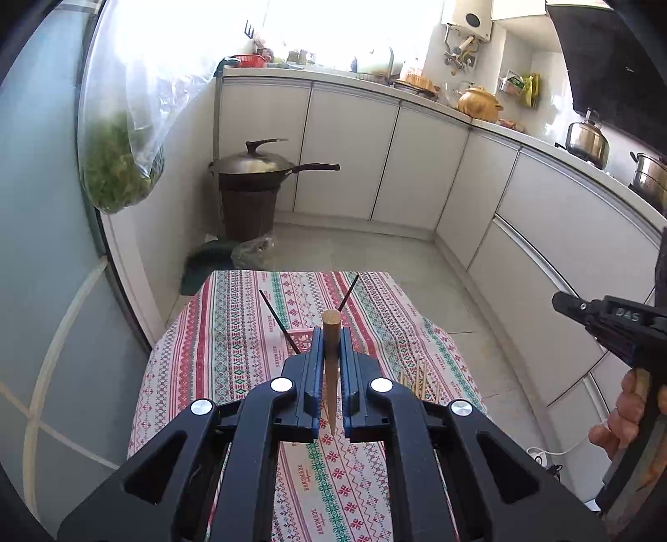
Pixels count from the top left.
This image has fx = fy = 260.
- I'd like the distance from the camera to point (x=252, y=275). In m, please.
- 0.581m
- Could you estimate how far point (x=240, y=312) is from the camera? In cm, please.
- 48.9cm
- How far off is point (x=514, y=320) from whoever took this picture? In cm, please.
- 80.0cm
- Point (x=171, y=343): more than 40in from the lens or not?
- no
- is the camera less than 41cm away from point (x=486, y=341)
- no
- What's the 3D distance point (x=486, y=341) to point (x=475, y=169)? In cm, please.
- 80.6cm
